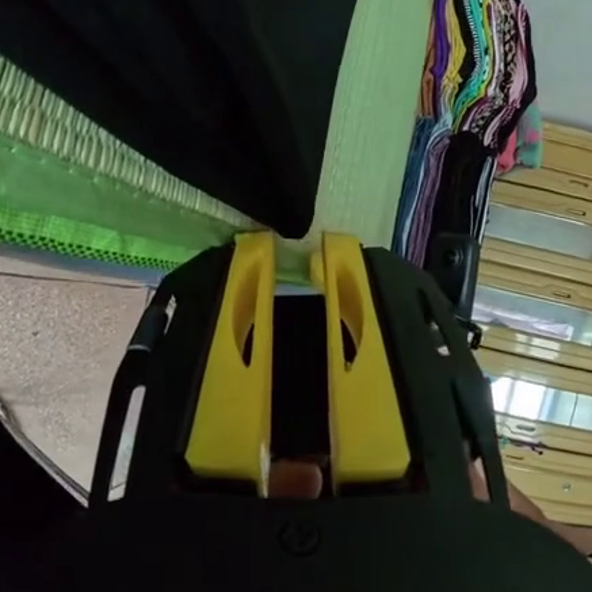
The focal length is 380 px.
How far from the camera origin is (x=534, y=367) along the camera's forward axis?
158.1cm

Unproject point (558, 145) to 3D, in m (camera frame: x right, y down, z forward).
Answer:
(1.286, -0.700, 1.497)

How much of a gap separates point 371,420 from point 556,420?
2019 millimetres

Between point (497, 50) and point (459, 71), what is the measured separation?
14.4cm

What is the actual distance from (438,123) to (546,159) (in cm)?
106.6

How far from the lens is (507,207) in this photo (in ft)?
5.251

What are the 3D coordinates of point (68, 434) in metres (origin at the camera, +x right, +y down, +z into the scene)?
(-0.594, 0.376, 0.872)

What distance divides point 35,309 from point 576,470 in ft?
7.381

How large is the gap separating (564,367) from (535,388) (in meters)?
0.167

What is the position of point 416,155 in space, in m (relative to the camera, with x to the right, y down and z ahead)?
(0.317, -0.364, 0.921)

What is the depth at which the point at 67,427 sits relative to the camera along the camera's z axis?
0.862 metres

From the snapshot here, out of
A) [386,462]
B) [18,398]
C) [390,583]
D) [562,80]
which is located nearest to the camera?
[390,583]

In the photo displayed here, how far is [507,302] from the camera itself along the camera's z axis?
1.637 m

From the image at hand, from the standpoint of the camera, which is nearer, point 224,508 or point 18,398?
point 224,508

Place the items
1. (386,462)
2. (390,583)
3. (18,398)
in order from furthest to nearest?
1. (18,398)
2. (386,462)
3. (390,583)

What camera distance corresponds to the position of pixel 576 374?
151.3 cm

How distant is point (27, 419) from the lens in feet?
2.457

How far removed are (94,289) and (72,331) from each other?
113 mm

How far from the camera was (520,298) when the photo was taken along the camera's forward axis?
5.313 ft

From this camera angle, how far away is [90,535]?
4.9 cm

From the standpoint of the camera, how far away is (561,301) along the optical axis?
153.8cm

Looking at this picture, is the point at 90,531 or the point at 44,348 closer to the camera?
the point at 90,531

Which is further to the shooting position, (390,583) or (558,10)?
(558,10)
